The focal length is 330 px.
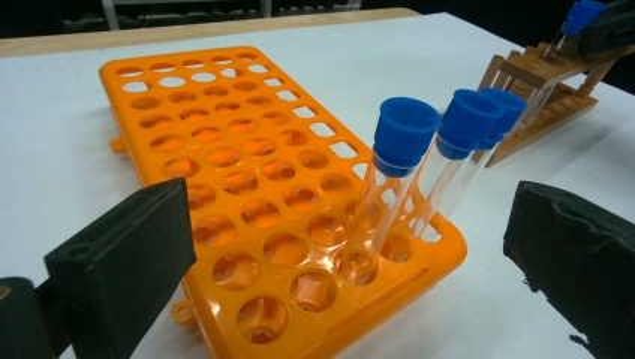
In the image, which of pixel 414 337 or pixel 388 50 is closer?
pixel 414 337

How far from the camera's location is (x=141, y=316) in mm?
67

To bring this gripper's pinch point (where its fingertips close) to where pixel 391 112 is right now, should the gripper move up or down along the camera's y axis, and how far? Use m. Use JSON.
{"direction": "up", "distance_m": 0.026}

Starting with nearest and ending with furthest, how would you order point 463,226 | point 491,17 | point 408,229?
1. point 408,229
2. point 463,226
3. point 491,17

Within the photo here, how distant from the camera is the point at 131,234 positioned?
0.064 m

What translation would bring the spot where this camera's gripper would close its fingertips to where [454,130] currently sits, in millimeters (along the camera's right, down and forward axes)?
(33, -23, -12)

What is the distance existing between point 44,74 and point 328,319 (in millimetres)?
341

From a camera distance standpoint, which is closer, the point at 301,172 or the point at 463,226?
the point at 301,172

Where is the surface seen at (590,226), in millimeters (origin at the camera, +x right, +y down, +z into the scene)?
(53, 9, 63)

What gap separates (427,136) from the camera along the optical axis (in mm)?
85

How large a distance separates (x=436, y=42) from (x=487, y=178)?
1.039ft

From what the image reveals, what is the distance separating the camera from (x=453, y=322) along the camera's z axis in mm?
180

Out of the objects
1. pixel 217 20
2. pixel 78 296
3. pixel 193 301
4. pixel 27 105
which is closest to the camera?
pixel 78 296

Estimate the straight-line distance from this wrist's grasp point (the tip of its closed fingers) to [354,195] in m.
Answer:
0.058

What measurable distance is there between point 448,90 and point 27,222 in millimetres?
407

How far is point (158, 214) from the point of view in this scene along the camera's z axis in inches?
2.82

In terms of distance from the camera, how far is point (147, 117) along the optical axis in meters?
0.194

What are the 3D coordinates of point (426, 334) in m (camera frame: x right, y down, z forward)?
(0.058, 0.082, 0.173)

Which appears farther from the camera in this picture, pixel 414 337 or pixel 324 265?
pixel 414 337

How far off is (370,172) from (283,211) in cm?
6.4

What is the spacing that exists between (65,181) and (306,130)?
0.161m

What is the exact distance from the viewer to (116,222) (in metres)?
0.065

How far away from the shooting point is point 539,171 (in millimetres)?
296

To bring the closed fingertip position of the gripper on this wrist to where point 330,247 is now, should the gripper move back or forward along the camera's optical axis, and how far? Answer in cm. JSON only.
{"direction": "forward", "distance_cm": 3.2}

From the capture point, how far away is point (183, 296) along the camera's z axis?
170mm

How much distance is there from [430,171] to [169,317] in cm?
14.2

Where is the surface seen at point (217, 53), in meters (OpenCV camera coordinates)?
(-0.083, -0.106, 0.269)
